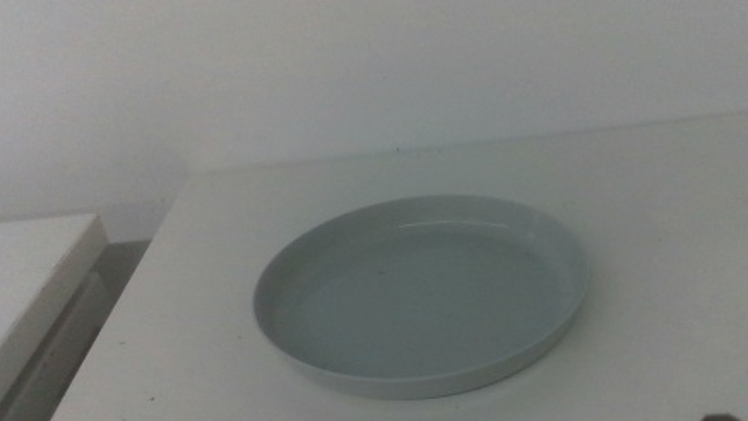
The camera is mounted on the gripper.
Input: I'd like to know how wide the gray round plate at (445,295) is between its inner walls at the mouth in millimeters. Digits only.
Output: 177
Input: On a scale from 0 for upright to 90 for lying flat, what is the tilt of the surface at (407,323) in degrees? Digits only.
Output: 90
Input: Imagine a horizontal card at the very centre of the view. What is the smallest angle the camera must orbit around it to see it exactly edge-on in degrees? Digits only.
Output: 27
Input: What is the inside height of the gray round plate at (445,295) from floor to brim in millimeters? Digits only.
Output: 16
